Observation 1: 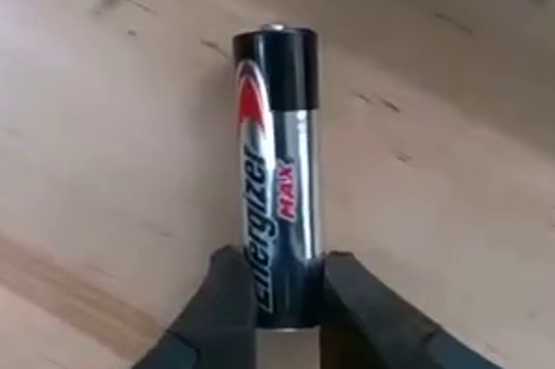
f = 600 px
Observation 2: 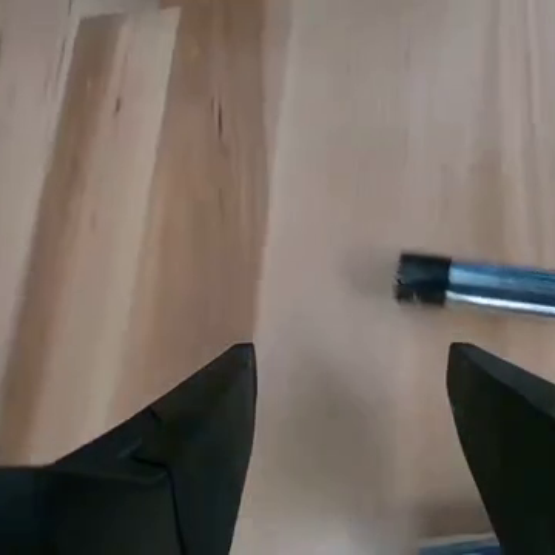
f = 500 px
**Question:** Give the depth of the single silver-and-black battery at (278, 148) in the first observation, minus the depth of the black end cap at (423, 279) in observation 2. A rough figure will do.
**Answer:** -5 cm

